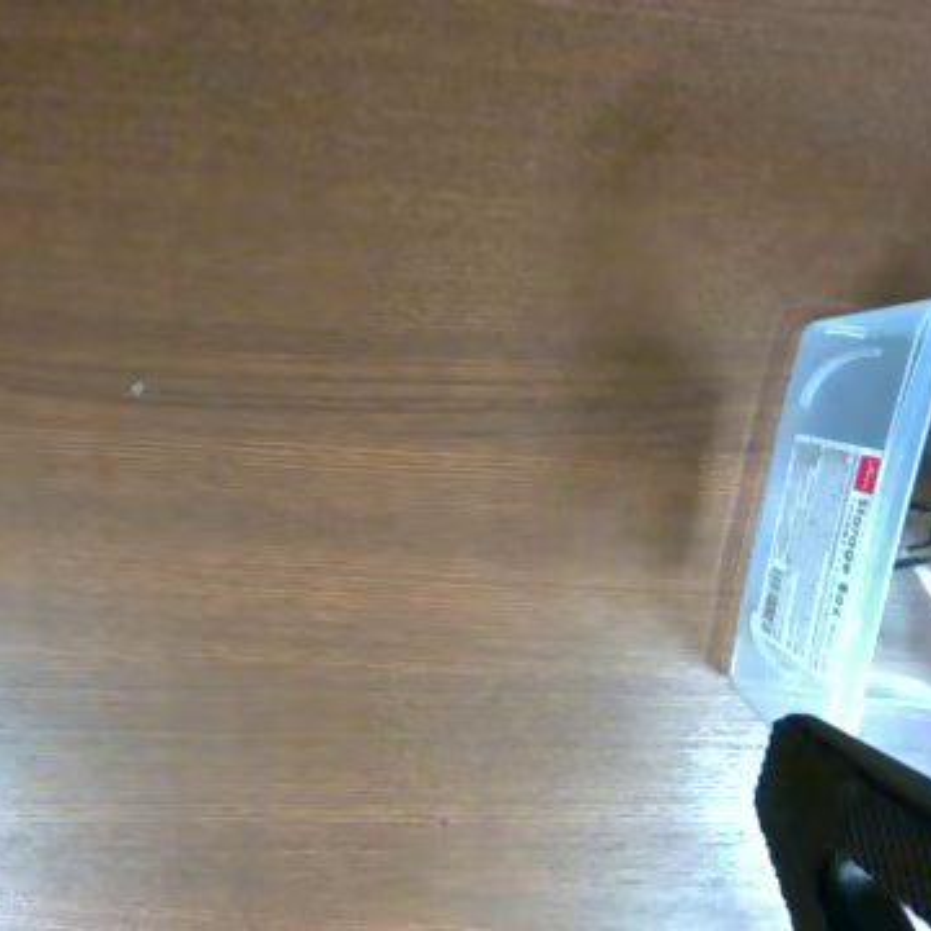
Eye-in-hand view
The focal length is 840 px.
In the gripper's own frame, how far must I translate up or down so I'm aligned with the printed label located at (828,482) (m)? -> 0.062 down
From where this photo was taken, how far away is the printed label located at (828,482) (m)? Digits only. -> 0.295
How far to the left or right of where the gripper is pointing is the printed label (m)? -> 0.162 right
